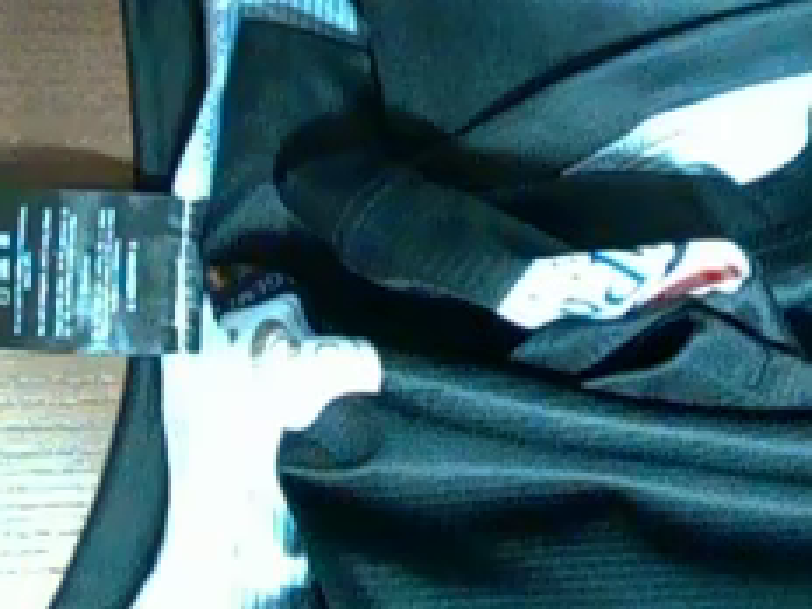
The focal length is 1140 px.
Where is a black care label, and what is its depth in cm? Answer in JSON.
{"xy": [43, 271], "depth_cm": 20.6}
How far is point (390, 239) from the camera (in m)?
0.21
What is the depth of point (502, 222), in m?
0.21
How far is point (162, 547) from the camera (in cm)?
21.6
